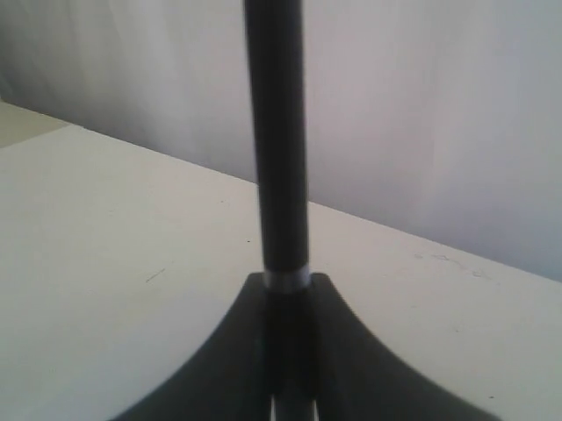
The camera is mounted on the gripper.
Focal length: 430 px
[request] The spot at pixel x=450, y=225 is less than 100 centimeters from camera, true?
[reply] Yep.
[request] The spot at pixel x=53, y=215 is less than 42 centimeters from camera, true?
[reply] Nope.
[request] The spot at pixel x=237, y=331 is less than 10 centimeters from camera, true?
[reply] Yep.
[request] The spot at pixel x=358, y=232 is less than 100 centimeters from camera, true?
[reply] Yep.
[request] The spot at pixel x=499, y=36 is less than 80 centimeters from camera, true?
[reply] Yep.
